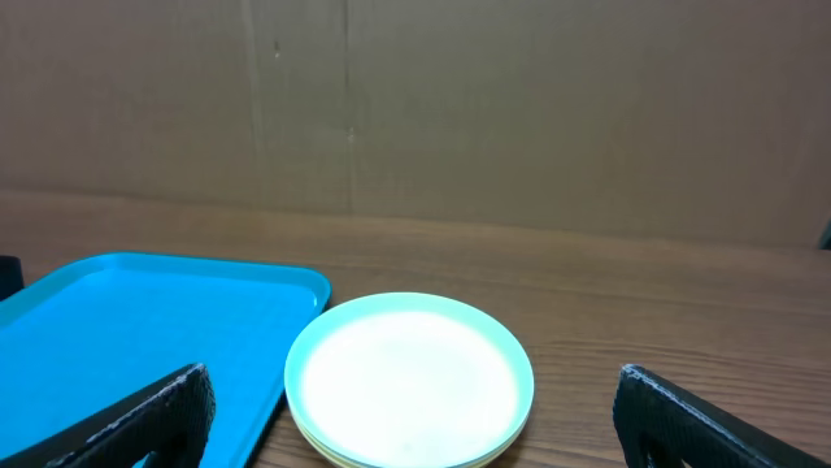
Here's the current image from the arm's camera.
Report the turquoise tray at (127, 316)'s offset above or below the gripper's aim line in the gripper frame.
Down: 169 mm
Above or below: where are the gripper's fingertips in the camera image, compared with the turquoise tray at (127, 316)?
Below
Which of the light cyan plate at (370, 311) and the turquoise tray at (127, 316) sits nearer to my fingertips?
The light cyan plate
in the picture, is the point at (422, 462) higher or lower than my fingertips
Lower
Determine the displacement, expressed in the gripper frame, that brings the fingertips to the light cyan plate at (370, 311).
Left: 40 mm, down: 157 mm, forward: 253 mm
